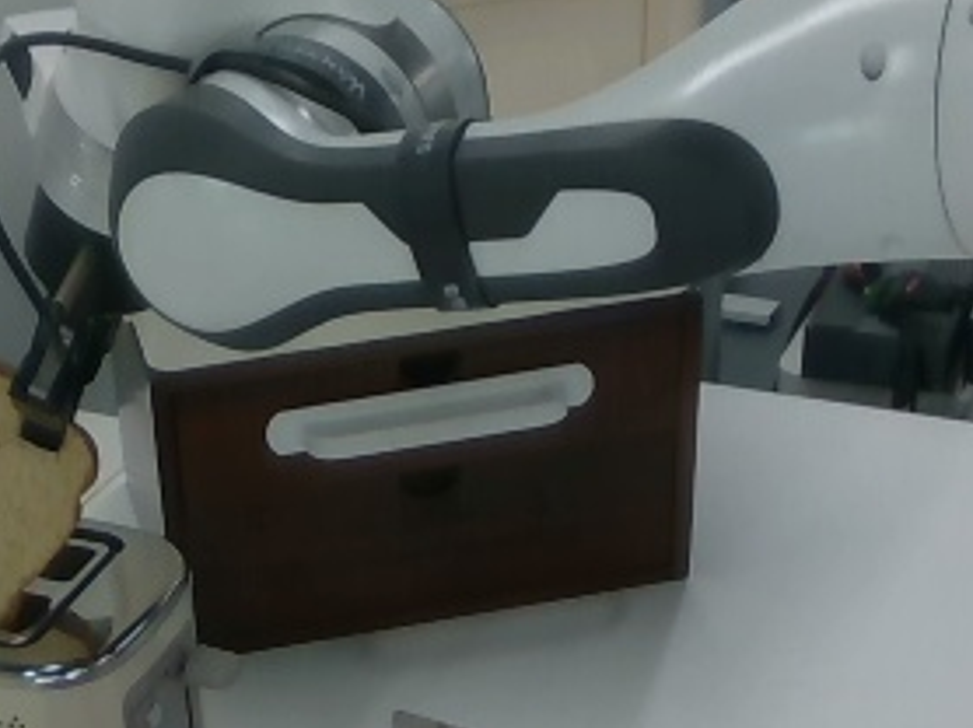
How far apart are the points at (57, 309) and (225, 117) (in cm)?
22.9
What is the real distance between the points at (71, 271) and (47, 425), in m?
0.127
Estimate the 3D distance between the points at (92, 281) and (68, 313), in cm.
2.5
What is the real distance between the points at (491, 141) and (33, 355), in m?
0.367
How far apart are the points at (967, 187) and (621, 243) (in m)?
0.111
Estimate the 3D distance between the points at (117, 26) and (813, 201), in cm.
29.9
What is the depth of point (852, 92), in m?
0.685
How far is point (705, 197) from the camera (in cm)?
70.0
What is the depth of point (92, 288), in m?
0.975
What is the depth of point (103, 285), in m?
0.972
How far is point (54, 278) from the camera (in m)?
0.980
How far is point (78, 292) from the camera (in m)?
0.978
